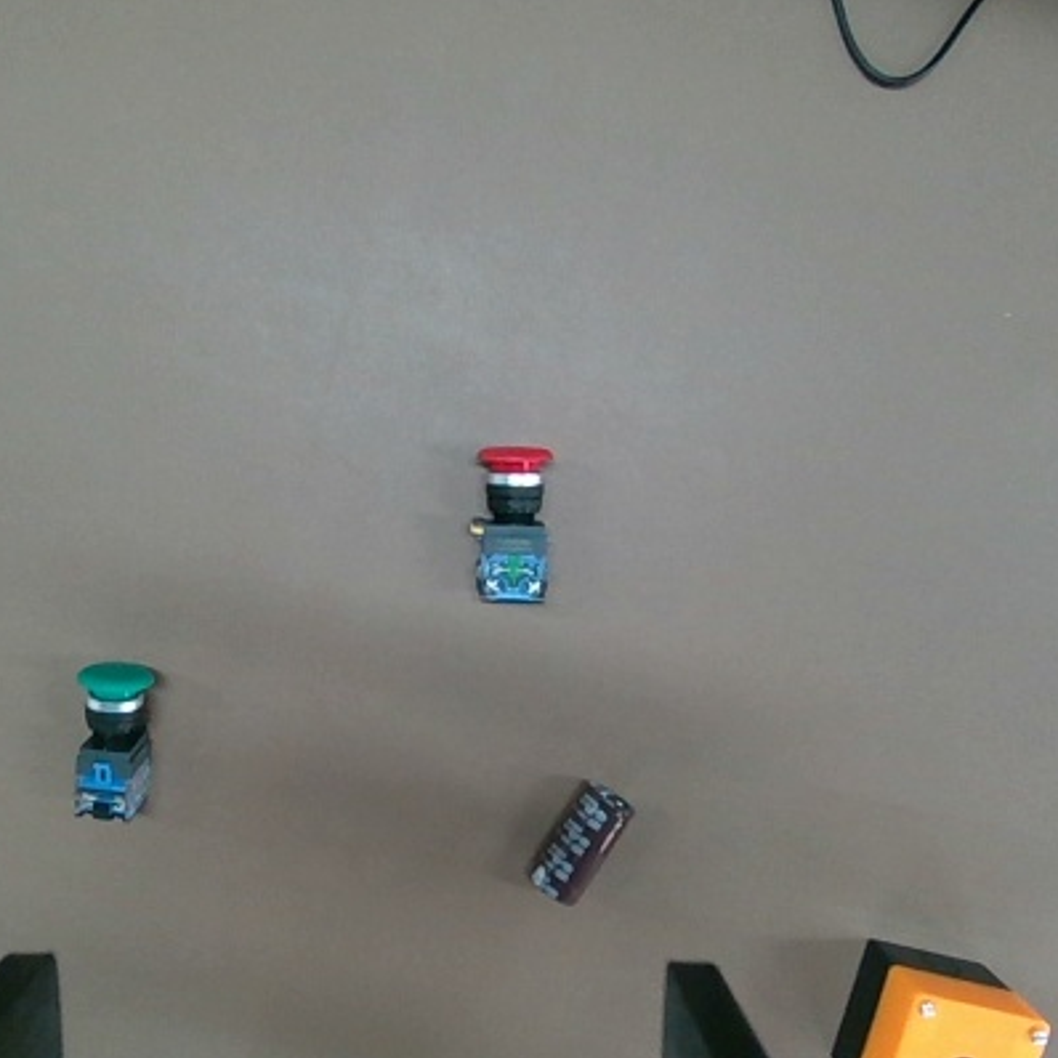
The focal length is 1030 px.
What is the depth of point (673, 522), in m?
0.546
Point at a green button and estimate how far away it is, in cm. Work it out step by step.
Location: (110, 681)
Edges: (78, 681), (155, 681)
Span in the image = 155 − 78 = 77 px
True span ≈ 3.8 cm
Distance = focal length × true span ÷ span in the image = 1030 × 3.8 ÷ 77 = 50.8 cm
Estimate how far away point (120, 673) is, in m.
0.540
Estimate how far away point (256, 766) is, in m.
0.569
